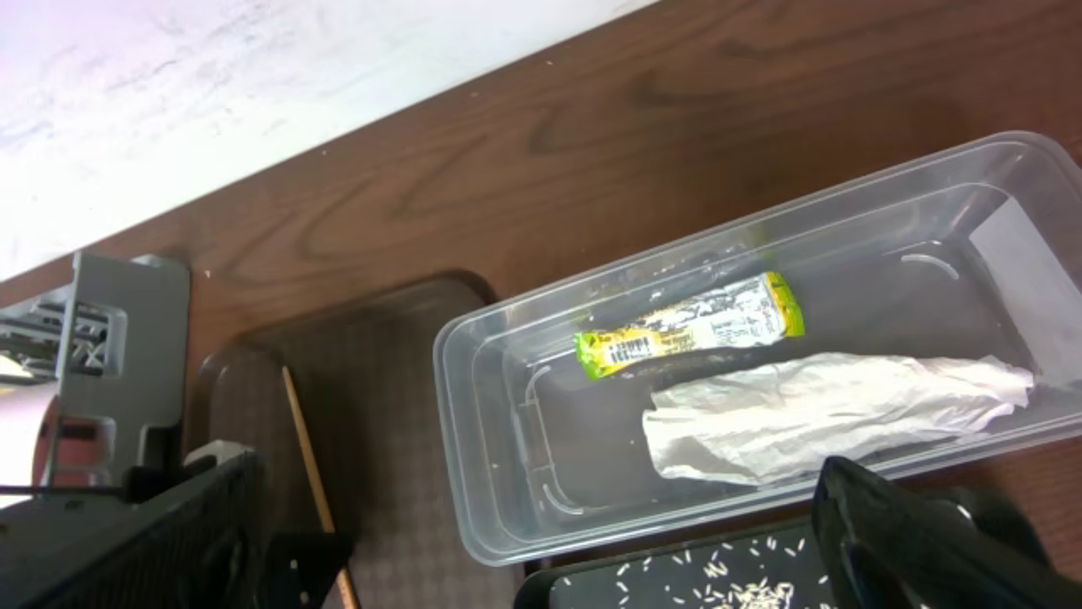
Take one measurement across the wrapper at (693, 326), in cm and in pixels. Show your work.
True span ≈ 13.6 cm
Edges: (576, 356), (797, 300)
Span in pixels = √((797 − 576)² + (356 − 300)²) = 228 px
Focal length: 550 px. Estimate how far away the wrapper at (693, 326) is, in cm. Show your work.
Depth = focal length × true span / span in pixels = 550 × 13.6 / 228 = 32.8 cm
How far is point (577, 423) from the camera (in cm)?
37.7
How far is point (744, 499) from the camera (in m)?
0.308
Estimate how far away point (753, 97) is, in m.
0.405
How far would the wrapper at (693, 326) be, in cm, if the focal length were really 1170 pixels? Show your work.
Depth = focal length × true span / span in pixels = 1170 × 13.6 / 228 = 69.8 cm
